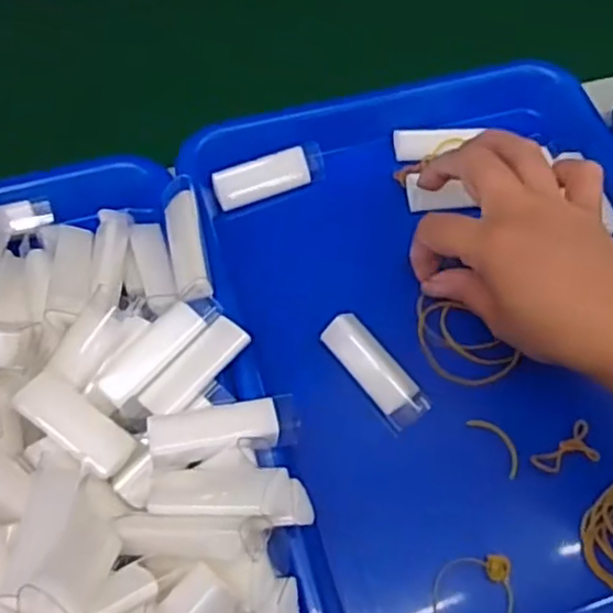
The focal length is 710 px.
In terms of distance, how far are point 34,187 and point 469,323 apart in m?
0.250

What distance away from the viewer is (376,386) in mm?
359

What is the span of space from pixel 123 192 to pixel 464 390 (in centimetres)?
21.4

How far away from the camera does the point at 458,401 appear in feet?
1.188

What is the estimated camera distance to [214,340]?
1.088 feet

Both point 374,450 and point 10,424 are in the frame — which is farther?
point 374,450

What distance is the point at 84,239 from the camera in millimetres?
376

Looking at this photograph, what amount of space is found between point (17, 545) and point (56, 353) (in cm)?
9.4

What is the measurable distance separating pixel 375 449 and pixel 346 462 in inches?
0.65

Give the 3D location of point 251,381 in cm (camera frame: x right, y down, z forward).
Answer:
(-2.6, 3.5, 33.8)

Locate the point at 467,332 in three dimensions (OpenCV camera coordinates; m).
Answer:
(0.085, 0.014, 0.378)

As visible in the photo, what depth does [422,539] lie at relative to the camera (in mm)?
330

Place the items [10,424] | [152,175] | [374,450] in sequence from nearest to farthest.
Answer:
[10,424] → [374,450] → [152,175]

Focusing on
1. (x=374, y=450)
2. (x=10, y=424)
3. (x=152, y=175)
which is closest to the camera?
(x=10, y=424)

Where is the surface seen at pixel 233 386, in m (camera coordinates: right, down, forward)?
(-0.034, 0.038, 0.334)

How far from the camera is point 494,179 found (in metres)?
0.348

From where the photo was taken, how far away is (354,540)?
32.5cm

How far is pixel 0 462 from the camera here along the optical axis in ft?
0.956

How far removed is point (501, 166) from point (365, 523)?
0.184 metres

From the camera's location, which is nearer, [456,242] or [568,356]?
[568,356]

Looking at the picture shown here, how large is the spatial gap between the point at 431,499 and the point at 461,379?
65 millimetres

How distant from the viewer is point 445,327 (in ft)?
1.246

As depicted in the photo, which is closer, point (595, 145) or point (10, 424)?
point (10, 424)
